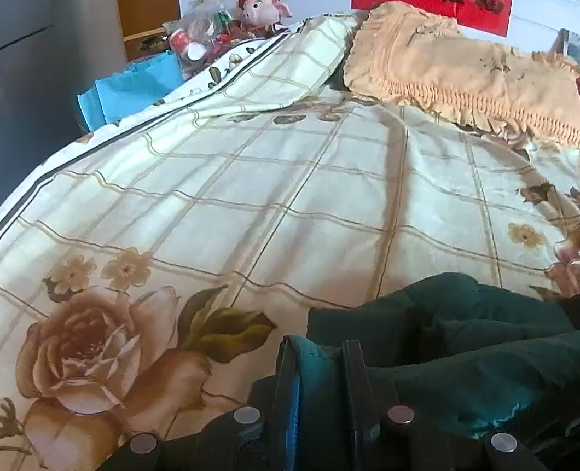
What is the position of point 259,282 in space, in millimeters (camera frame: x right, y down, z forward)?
(-24, 37, 263)

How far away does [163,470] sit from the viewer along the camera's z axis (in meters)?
0.06

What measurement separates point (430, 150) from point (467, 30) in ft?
2.38

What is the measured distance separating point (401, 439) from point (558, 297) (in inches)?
10.51

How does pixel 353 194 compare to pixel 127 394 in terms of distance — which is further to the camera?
pixel 353 194

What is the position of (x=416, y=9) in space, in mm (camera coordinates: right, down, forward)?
(342, -668, 764)

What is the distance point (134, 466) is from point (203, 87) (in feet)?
2.41

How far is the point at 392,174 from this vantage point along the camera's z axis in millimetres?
372

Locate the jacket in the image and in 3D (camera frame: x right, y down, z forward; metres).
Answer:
(516, 368), at (0.092, 0.053, 0.107)

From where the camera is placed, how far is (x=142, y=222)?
1.117ft

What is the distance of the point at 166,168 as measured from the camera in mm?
425

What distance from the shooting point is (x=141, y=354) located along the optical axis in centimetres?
22.2

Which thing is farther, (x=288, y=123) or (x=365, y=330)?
(x=288, y=123)

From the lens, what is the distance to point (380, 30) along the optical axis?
2.362 feet

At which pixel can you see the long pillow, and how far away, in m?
[467,73], 0.642 m

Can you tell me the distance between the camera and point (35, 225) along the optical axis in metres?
0.34

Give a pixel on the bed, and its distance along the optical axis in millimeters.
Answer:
(302, 199), 347 millimeters

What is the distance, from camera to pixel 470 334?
0.15 metres

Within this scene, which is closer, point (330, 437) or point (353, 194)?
point (330, 437)

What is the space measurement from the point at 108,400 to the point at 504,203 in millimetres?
431
